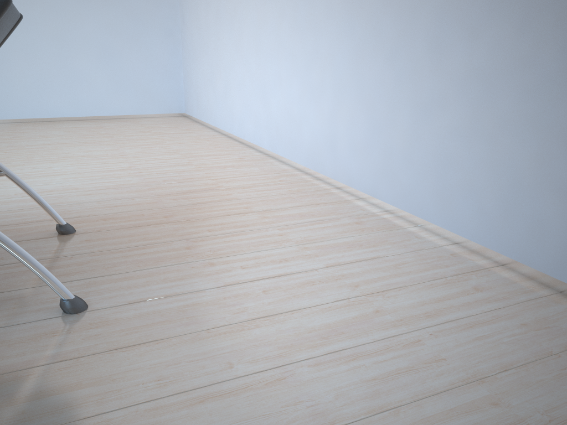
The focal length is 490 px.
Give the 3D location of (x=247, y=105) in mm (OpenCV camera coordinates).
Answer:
(-314, -929, 4256)

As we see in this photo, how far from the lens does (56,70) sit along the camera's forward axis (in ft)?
18.4

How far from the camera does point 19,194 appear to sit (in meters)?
2.78

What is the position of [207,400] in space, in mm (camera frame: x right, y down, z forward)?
(-177, 440, 1150)

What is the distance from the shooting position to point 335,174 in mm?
3017

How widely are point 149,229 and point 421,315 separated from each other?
4.25 ft

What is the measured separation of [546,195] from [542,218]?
0.28 ft

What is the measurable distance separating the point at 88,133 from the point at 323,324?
163 inches

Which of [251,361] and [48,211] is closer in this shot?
[251,361]

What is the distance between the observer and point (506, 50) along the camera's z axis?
1.79 m

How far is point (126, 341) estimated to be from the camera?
138 cm

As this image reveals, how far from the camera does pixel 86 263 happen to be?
189 cm

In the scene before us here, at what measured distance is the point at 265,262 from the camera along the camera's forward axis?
192 cm

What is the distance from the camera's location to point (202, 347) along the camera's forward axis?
135cm

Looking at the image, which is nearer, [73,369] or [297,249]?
[73,369]

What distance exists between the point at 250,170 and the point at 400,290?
75.7 inches

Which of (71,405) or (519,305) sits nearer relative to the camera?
(71,405)

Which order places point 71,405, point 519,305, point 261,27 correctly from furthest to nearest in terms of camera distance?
point 261,27, point 519,305, point 71,405

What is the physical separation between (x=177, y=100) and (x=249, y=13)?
2.54 m

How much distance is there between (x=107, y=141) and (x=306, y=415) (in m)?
3.89

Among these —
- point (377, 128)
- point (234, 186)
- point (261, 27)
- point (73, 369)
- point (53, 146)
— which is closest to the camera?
point (73, 369)

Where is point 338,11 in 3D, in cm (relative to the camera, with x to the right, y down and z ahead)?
(31, -114, 278)

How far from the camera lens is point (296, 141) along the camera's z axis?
3.46m
